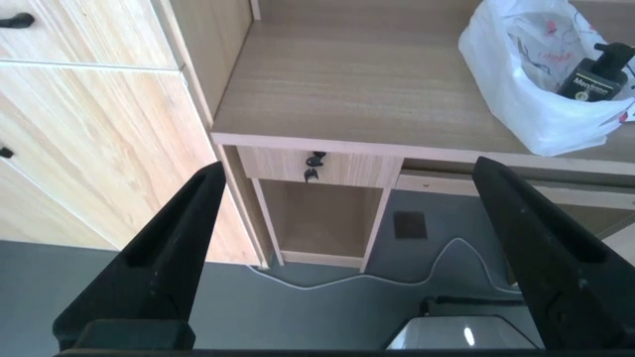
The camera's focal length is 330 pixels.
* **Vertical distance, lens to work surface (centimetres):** 38
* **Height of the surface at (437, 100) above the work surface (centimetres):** 0
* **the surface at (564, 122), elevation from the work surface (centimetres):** 8
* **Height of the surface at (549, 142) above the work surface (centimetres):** 4
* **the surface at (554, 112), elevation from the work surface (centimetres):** 9
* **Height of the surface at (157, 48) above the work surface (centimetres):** 14
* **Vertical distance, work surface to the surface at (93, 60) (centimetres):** 11
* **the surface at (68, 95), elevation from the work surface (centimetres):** 5
